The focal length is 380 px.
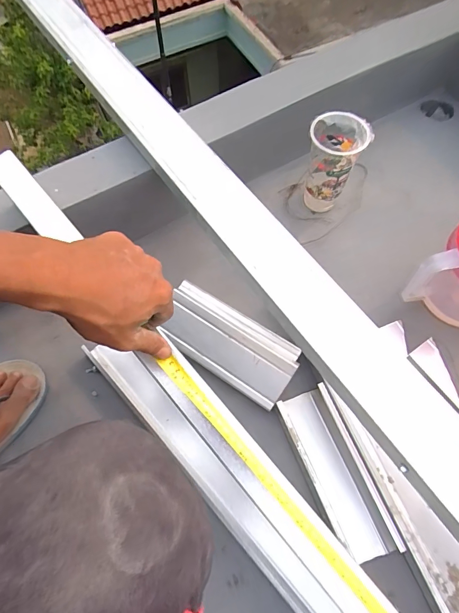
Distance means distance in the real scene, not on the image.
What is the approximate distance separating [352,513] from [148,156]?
0.58 metres

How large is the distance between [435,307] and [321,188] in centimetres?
27.2

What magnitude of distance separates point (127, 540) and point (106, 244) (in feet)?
0.74

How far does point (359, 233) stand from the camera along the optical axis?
0.72 m

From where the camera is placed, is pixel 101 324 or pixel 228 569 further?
pixel 228 569

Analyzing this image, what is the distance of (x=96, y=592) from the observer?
0.518 ft

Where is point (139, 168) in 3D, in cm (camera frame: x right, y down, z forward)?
(-13.6, -20.9, 57.8)

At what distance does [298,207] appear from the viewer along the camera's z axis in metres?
0.71

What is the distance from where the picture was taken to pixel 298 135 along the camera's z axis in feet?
2.29

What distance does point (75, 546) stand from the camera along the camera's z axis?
163 mm

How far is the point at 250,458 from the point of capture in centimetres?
36.6

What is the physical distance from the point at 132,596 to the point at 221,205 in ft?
1.41

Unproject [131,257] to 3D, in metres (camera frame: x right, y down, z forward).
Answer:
(-0.085, -0.043, 0.331)

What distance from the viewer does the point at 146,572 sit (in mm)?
170

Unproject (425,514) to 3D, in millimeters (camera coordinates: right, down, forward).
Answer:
(242, 257, 471)

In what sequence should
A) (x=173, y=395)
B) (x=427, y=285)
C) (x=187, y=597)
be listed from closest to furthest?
(x=187, y=597) < (x=173, y=395) < (x=427, y=285)

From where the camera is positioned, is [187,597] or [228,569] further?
[228,569]

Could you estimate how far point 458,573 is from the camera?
45.1 cm

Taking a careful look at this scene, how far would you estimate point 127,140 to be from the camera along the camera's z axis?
0.58m

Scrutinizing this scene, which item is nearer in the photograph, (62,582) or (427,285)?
(62,582)

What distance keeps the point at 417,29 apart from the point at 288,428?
805mm

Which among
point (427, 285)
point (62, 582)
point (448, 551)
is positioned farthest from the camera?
point (427, 285)

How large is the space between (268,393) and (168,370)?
201mm
